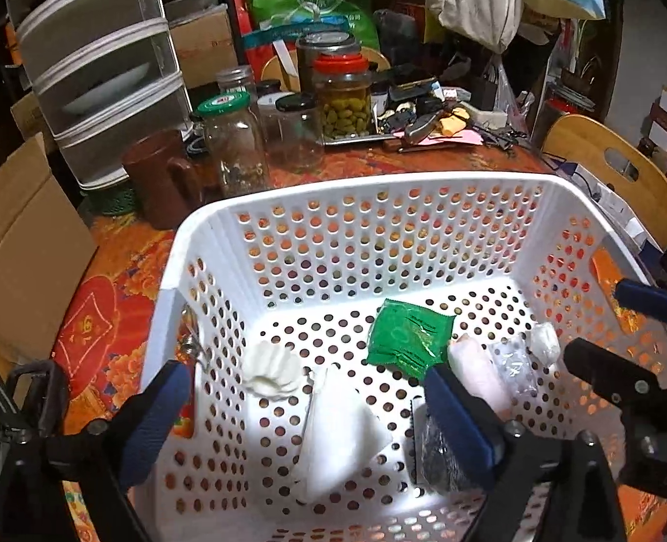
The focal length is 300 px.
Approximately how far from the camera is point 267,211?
189 millimetres

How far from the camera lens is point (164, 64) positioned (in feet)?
1.045

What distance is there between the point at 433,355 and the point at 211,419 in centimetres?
16.6

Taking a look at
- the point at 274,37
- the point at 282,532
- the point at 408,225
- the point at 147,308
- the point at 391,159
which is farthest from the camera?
the point at 274,37

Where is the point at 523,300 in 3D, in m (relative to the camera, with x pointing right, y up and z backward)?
(0.192, -0.028, -0.256)

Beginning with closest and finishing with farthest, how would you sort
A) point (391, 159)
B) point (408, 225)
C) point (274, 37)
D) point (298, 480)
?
1. point (298, 480)
2. point (408, 225)
3. point (391, 159)
4. point (274, 37)

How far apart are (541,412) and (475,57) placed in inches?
34.73

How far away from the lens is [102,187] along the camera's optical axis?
13.73 inches

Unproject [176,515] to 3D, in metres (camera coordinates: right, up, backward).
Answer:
(-0.061, -0.100, -0.079)

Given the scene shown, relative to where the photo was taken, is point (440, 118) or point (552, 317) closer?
point (552, 317)

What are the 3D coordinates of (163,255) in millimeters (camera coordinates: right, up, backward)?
(-209, 20, -328)

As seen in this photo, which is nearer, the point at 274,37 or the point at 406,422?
the point at 406,422

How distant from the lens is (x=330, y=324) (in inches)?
9.87

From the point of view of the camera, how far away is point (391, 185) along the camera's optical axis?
0.190m

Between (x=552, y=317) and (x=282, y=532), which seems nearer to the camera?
(x=282, y=532)

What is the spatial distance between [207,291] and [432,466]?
0.187m

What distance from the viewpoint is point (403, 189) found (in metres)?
0.194

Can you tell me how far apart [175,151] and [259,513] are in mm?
374

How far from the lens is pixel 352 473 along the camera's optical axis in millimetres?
167

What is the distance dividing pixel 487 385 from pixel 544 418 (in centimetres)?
7.6

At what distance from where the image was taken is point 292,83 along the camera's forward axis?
75.0 cm

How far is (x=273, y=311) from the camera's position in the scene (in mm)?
257

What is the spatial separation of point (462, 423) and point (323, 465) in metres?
0.123
